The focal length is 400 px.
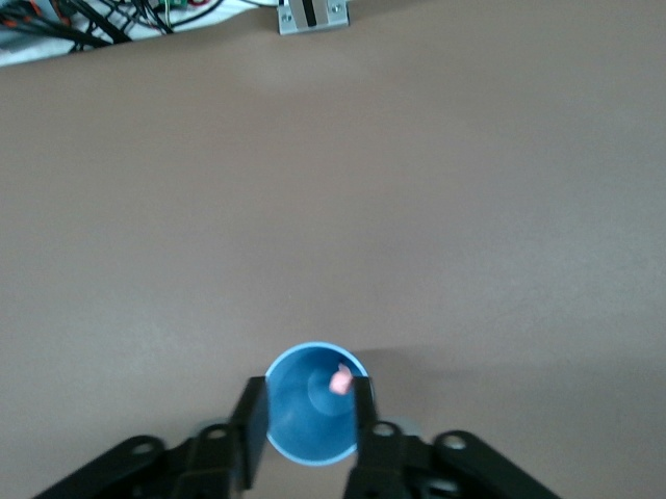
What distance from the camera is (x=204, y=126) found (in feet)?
1.454

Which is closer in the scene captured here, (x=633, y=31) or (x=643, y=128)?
(x=643, y=128)

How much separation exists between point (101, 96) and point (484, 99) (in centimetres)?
43.4

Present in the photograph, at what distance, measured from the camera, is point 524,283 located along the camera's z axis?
0.364 m

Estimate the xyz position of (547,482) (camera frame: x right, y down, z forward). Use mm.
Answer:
(172, 188, 323)

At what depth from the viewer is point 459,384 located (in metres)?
0.350

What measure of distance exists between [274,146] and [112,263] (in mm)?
208

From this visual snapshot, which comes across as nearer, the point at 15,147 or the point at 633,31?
the point at 633,31

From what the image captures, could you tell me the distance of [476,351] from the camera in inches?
13.96

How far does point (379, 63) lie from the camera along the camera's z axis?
436 mm

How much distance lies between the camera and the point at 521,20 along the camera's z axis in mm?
428

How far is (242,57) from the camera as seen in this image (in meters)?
0.460

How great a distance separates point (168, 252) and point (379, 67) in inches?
11.74

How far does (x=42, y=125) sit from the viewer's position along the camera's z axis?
0.472m

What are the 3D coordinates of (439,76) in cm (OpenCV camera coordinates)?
(11.0, -18.5, 42.4)

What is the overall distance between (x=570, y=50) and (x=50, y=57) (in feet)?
1.982

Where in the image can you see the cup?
[301,416]

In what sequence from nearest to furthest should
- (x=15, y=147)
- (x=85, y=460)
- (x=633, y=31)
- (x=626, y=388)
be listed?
(x=626, y=388) → (x=85, y=460) → (x=633, y=31) → (x=15, y=147)
